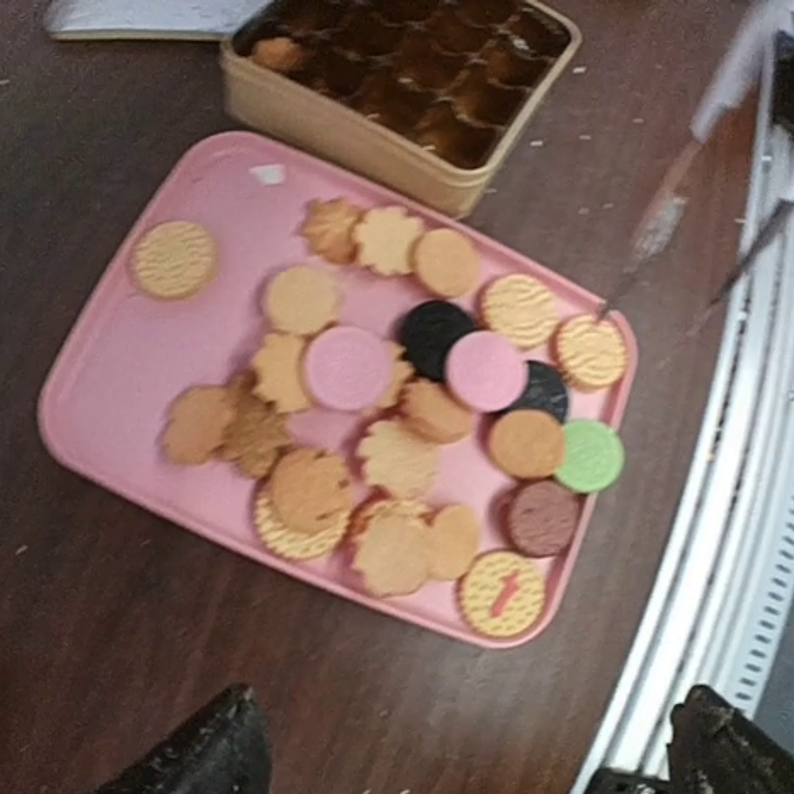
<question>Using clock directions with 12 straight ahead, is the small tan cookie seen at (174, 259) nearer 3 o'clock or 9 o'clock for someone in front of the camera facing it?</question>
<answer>3 o'clock</answer>
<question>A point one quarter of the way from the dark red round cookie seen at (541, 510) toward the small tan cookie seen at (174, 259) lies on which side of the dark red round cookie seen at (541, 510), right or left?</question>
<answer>left</answer>
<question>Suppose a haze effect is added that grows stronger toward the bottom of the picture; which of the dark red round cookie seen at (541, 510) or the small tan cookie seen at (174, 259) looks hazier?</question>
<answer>the dark red round cookie</answer>
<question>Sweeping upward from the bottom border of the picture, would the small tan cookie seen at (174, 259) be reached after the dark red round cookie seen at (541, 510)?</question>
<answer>yes</answer>
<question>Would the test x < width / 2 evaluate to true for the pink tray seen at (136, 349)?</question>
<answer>yes</answer>
